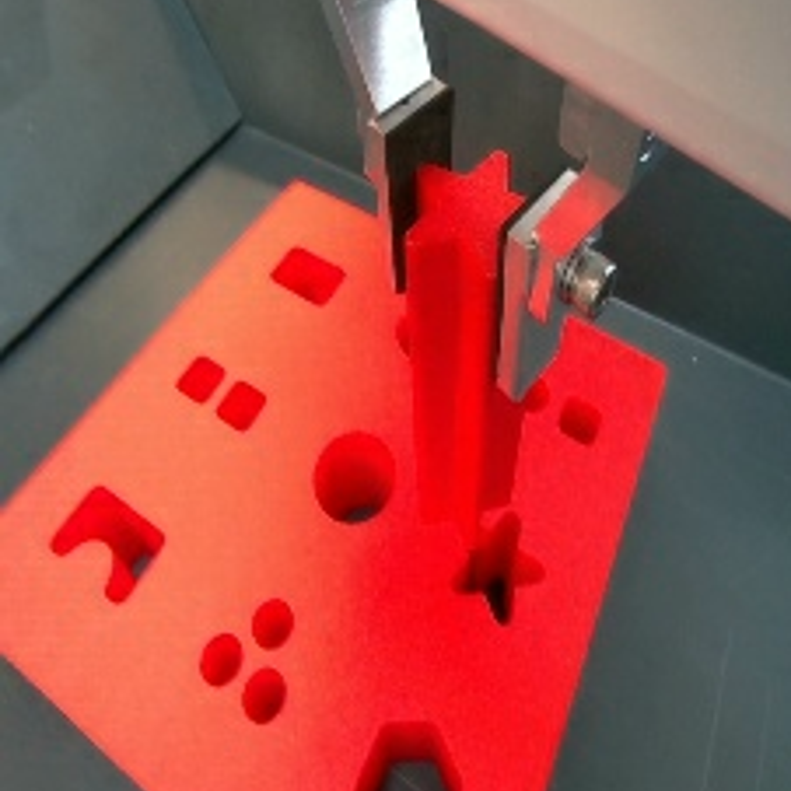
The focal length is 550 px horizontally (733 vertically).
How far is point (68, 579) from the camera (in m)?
0.211
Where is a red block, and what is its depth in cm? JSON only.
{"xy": [229, 579], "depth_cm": 21.3}
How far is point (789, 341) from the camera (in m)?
0.320
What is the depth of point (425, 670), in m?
0.200
